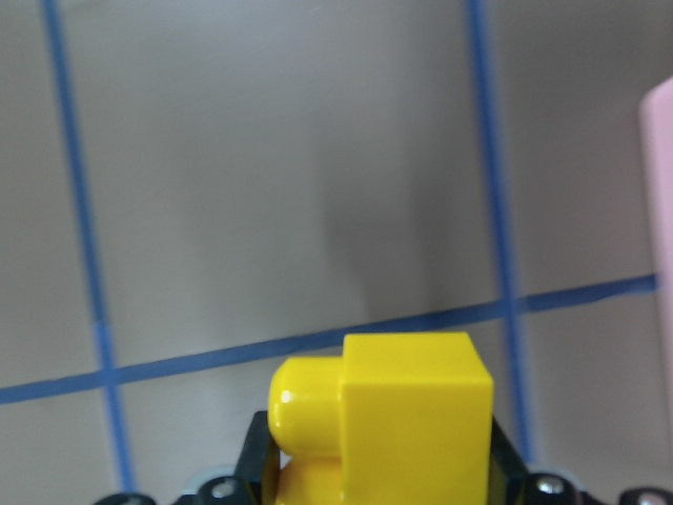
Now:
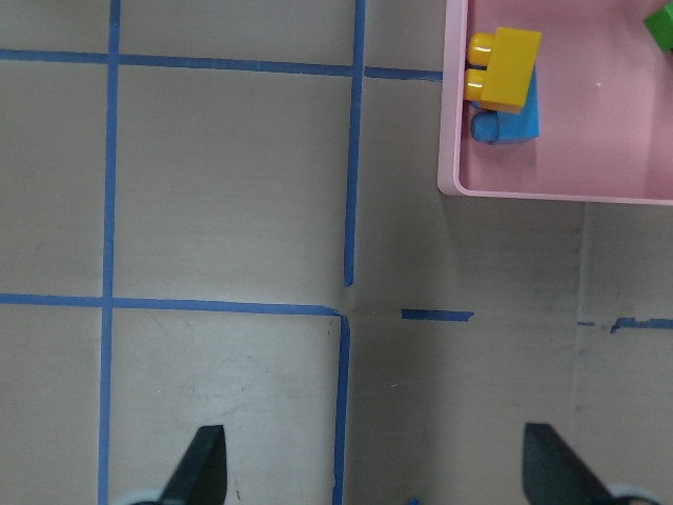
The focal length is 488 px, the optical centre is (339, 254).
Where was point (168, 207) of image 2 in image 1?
out of view
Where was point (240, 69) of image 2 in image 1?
[233, 363]
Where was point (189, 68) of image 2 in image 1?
[156, 376]
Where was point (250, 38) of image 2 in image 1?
[240, 310]
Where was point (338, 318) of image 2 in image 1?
out of view
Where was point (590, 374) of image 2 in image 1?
out of view
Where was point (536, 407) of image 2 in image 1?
out of view
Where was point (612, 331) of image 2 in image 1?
out of view
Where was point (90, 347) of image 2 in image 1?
out of view
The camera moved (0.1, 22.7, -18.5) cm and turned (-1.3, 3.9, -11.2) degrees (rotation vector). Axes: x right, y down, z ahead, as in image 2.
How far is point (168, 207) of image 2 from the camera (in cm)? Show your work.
Same point in image 1: out of view, so can't triangulate
Depth by eye: about 48.8 cm
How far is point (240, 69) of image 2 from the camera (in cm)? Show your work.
Same point in image 1: (233, 363)
Lens distortion: small
Without the rotation = (233, 363) rotated by (1.3, -3.9, 11.2) degrees = (180, 327)
Disparity in y = 327 - 69 = 258 px
Pixels from centre = 327 - 254 = 73 px
Depth = (focal length * move down - pixels from centre * move ahead) / disparity = (488 * 22.7 - 73 * (-18.5)) / 258 = (11077.6 - (-1350.5)) / 258 = 12428.1 / 258 = 48.2 cm
